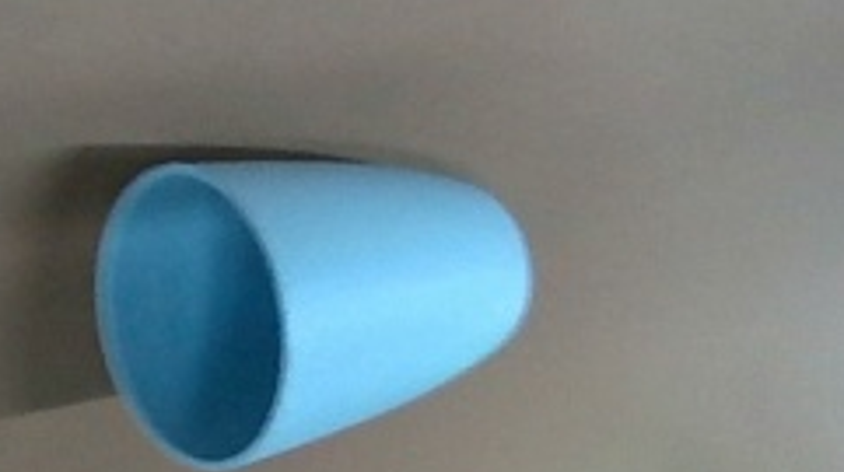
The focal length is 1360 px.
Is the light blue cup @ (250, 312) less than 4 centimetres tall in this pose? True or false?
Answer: false
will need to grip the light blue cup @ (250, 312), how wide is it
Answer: About 6.9 centimetres, judging by the image.
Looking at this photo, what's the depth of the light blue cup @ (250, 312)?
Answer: Depth: 37.2 centimetres.
